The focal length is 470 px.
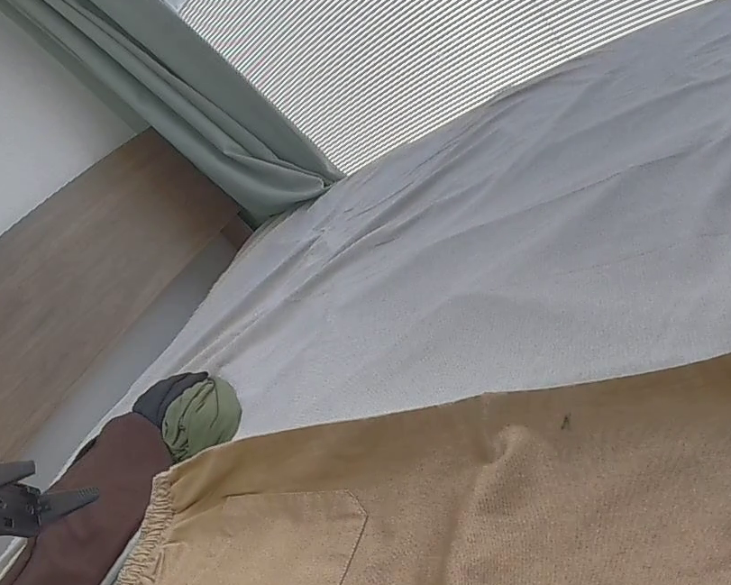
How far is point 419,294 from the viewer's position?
0.508 meters

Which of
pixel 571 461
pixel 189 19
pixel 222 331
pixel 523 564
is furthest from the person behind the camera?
pixel 189 19

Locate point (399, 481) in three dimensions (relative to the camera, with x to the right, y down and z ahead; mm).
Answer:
(25, 114, 279)

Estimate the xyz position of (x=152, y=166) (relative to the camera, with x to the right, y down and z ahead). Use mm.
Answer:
(-605, -406, 1336)

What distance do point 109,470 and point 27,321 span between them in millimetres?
618

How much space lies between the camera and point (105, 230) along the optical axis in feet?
3.735

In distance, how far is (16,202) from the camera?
1.009 metres

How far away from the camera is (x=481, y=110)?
3.474 feet

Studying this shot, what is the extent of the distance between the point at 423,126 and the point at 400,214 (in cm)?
63.6

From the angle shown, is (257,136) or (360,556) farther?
(257,136)

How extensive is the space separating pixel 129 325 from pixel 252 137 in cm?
63.7

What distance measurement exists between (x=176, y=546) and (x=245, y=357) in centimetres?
36.6

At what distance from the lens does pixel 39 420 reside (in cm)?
82.3

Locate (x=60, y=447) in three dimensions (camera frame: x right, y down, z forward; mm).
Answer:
(-672, 320, 852)

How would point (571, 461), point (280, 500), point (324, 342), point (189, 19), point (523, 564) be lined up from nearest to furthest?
point (523, 564) → point (571, 461) → point (280, 500) → point (324, 342) → point (189, 19)

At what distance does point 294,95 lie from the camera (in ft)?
4.347

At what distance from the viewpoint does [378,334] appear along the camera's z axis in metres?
0.489

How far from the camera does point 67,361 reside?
927mm

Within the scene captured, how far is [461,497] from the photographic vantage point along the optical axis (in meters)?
0.244

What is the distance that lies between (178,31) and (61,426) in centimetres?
107.6

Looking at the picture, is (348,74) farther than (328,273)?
Yes

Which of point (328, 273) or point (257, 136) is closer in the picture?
point (328, 273)

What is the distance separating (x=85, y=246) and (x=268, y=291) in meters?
0.586
